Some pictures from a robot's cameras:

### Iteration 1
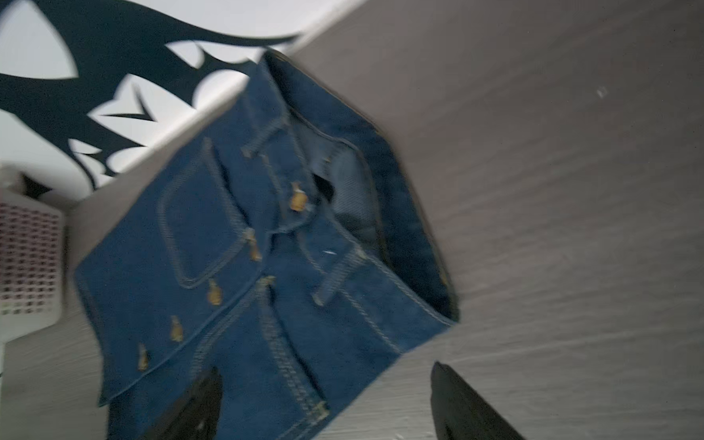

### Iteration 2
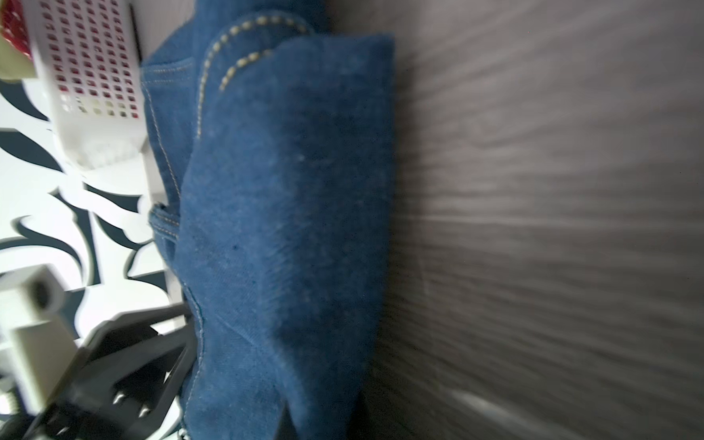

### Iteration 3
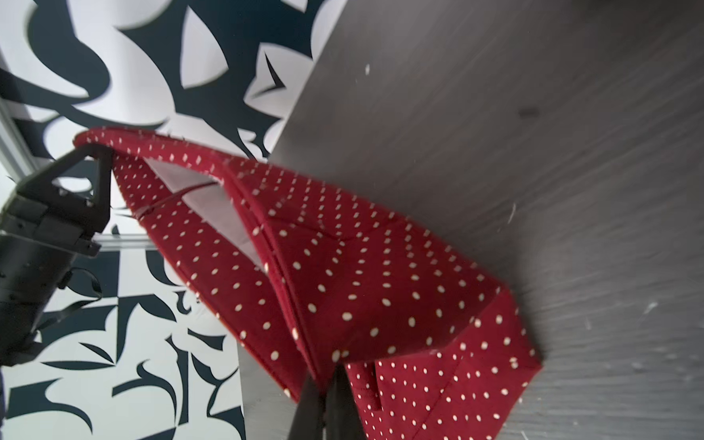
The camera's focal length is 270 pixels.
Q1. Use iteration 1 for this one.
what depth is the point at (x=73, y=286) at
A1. The point at (x=73, y=286) sits about 417 mm away.

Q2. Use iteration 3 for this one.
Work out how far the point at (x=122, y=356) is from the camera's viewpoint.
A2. Around 624 mm.


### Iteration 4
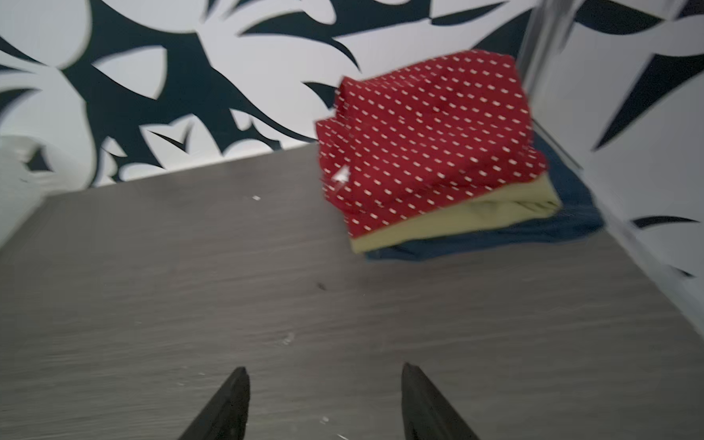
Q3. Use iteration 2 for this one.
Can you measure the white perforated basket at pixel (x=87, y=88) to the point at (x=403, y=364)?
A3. About 453 mm.

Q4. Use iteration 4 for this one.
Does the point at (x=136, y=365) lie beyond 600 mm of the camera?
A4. no

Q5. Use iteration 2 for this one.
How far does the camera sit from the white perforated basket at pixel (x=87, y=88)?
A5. That's 304 mm.

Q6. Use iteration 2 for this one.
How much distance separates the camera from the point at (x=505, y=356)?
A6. 57 mm or so.

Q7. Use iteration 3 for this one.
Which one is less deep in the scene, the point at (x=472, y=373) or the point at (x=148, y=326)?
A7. Pretty sure it's the point at (x=472, y=373).

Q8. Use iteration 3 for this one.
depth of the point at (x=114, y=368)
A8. Its depth is about 607 mm.

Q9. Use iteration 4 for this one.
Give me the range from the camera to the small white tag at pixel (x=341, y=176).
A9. Approximately 267 mm.

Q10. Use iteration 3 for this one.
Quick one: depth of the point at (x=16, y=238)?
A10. Depth: 199 mm.

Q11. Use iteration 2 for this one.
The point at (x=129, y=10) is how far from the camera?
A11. I'd estimate 346 mm.

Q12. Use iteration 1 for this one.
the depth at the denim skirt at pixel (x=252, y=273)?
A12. Its depth is about 269 mm.

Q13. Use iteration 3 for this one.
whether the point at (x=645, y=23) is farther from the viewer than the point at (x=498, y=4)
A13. no

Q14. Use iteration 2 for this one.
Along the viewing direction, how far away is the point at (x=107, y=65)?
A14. 322 mm.

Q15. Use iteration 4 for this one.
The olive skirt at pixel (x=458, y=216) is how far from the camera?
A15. Close to 264 mm.

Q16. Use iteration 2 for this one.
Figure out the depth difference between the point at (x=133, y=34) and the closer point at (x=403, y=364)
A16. Estimated 270 mm.

